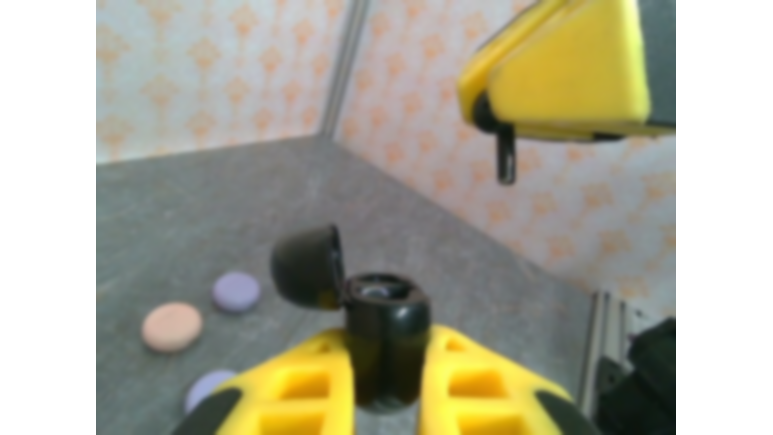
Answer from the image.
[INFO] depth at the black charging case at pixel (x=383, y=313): 7.4 cm
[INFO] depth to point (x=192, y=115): 63.3 cm
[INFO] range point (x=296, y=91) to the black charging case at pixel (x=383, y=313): 81.4 cm
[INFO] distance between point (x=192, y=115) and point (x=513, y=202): 64.1 cm
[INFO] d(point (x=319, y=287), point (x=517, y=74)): 7.8 cm
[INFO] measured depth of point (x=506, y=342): 48.6 cm
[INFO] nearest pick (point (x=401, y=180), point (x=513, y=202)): point (x=513, y=202)
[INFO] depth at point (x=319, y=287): 7.6 cm
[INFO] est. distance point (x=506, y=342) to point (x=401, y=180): 48.5 cm
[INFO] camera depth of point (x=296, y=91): 80.3 cm
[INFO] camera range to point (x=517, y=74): 9.9 cm
